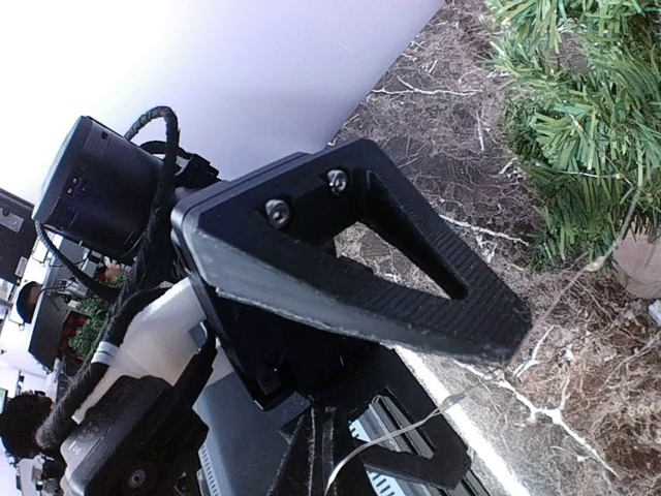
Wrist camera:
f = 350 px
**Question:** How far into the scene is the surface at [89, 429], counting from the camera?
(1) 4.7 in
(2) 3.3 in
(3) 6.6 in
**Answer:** (2) 3.3 in

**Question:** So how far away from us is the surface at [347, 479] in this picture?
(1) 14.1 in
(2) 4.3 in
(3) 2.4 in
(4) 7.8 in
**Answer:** (3) 2.4 in

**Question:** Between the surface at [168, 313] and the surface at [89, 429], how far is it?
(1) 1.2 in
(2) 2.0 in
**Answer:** (2) 2.0 in

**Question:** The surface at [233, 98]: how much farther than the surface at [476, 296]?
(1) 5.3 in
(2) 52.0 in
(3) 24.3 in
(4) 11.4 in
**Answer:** (3) 24.3 in

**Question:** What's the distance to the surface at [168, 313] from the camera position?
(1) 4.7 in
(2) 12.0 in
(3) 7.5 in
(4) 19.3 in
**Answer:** (1) 4.7 in

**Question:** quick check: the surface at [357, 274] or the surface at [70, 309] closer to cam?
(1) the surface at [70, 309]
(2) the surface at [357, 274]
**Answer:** (2) the surface at [357, 274]

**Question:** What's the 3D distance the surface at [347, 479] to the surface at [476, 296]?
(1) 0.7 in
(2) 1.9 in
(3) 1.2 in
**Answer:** (2) 1.9 in

